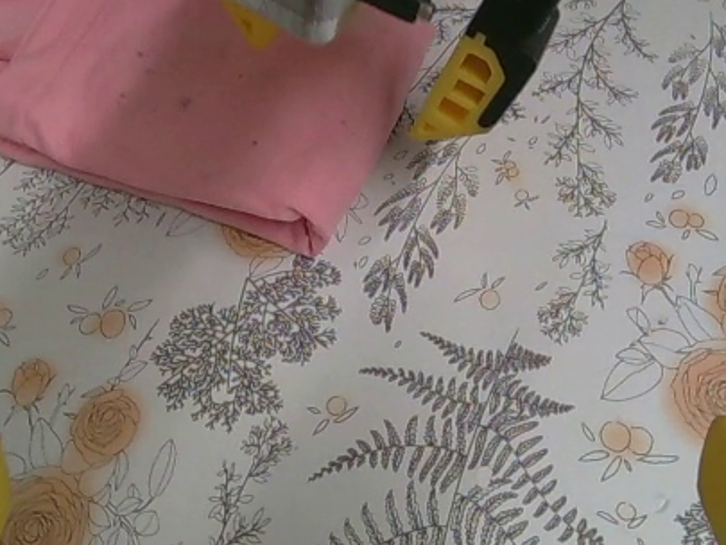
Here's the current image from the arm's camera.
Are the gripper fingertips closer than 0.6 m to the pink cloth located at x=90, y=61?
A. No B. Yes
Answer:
B
